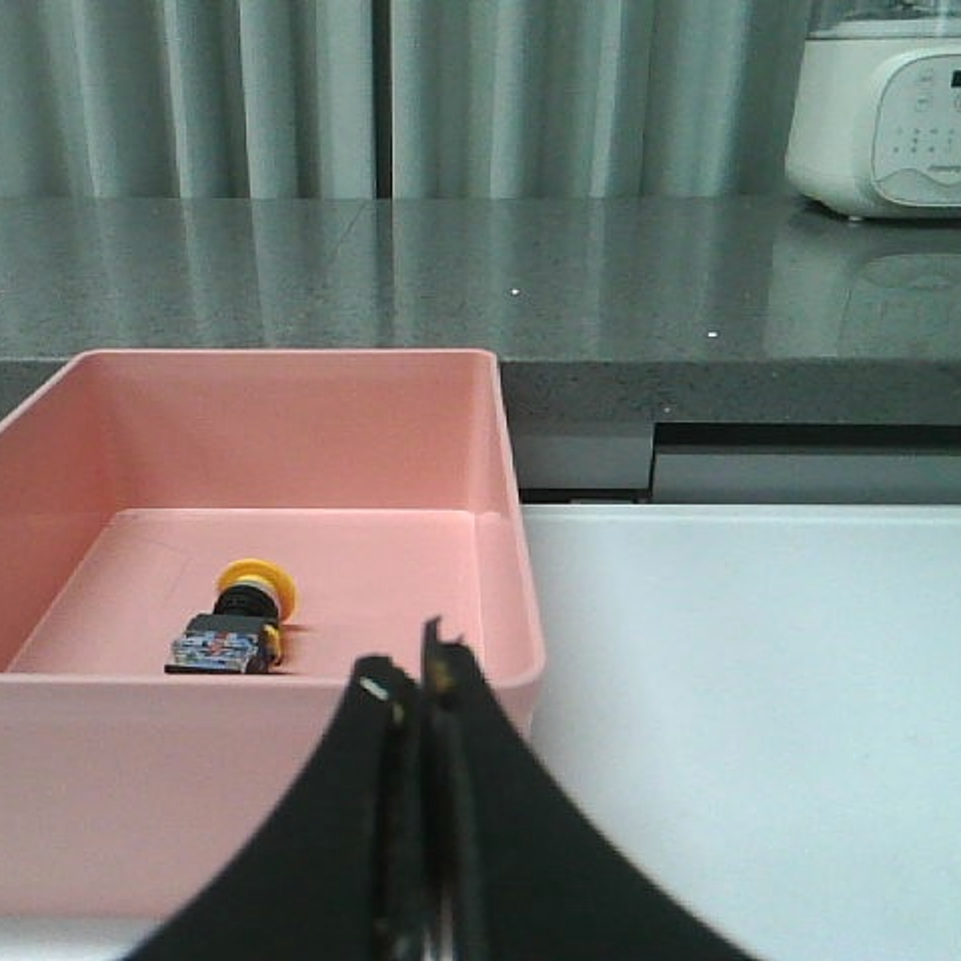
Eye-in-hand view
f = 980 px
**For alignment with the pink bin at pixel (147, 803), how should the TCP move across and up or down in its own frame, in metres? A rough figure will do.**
0.08 m to the left; 0.13 m down

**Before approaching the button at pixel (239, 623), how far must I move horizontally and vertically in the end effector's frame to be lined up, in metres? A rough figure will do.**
0.07 m to the left; 0.15 m down

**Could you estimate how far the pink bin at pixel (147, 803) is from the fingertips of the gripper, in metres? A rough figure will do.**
About 0.21 m

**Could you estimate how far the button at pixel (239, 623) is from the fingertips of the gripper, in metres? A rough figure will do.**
About 0.32 m

